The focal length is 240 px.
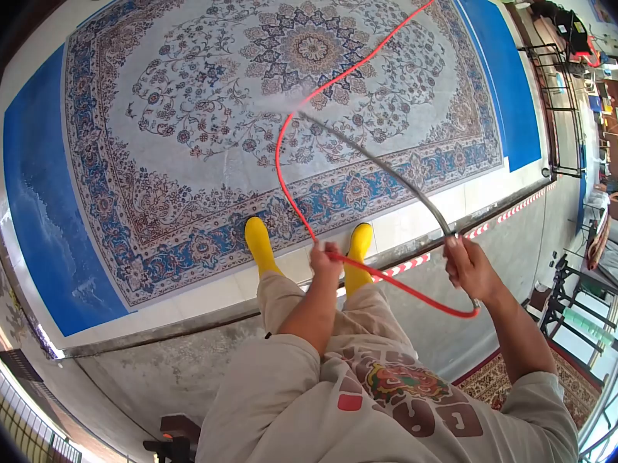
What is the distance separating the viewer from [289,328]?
41.0 centimetres

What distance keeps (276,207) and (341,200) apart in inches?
13.03

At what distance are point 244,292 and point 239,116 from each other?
0.892 m

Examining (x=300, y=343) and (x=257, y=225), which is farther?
(x=257, y=225)

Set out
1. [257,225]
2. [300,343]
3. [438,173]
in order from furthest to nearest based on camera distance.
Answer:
1. [438,173]
2. [257,225]
3. [300,343]

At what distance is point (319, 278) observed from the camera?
0.543 meters

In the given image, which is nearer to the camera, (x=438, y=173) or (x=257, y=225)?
(x=257, y=225)

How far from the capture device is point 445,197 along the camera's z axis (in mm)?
1397

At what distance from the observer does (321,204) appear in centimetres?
119.2

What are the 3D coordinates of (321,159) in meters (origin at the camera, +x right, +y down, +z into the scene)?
(0.060, -0.351, 1.130)

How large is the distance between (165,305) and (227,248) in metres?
0.545

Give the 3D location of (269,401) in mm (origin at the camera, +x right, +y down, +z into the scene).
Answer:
(-44, 180, 203)

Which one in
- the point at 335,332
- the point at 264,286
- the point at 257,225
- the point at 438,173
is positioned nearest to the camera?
the point at 335,332

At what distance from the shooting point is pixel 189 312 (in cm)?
115.9

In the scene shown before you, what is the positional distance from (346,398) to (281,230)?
39.48 inches

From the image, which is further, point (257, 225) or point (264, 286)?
point (257, 225)

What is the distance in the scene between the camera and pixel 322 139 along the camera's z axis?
110.8 centimetres

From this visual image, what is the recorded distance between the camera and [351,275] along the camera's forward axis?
3.539 ft

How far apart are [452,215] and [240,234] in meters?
1.369

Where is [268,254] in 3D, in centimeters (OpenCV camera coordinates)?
(-18.0, 10.4, 105.0)

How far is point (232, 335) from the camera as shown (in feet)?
4.014

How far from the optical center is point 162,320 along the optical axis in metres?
1.111

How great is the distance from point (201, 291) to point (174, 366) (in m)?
0.662
